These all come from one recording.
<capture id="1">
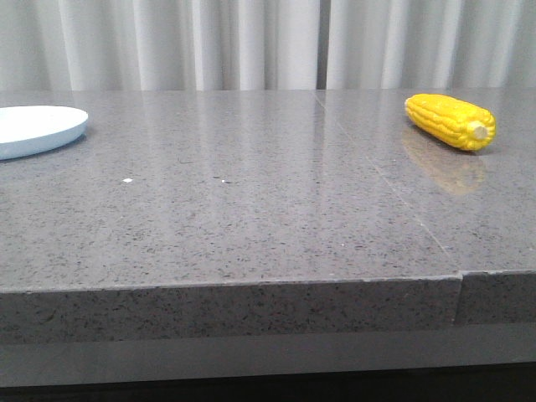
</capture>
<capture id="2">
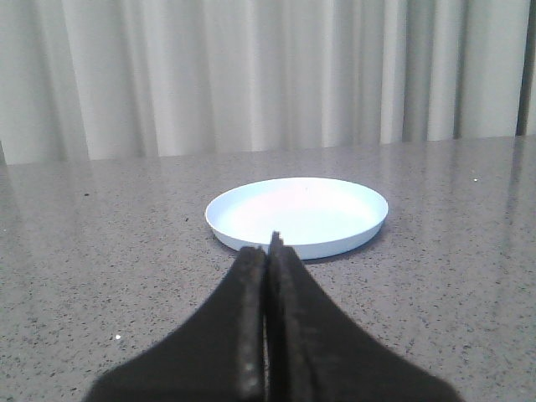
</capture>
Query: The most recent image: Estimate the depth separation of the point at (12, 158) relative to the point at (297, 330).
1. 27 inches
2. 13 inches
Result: 1
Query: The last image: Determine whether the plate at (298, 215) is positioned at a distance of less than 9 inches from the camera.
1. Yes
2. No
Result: 2
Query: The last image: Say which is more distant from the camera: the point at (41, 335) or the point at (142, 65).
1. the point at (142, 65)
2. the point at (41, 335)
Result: 1
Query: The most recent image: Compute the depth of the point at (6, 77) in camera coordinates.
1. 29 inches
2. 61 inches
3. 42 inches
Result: 1
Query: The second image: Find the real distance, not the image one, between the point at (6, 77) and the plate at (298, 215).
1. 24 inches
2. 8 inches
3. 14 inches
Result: 1
